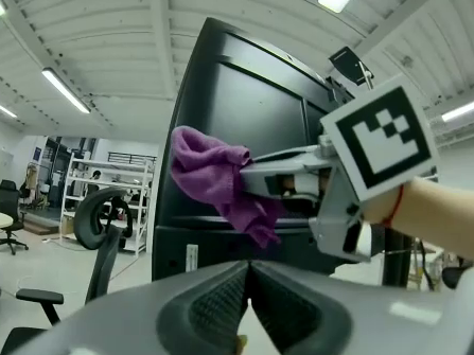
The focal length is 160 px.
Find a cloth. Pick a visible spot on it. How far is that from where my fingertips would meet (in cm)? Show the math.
Where the fingertips would meet: pixel (255, 254), depth ≈ 11.0 cm
Cloth: pixel (215, 176), depth ≈ 17.5 cm
Ahead = object depth − fingertip depth = 17.5 − 11.0 = 6.5 cm
Right of the fingertips ≈ -4.0 cm
Down from the fingertips ≈ -5.8 cm
Distance = √(ahead² + right² + down²) = √(6.5² + (-4.0)² + (-5.8)²) = 9.6 cm
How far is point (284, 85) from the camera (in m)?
0.381
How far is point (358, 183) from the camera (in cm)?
9.8
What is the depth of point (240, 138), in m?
0.283
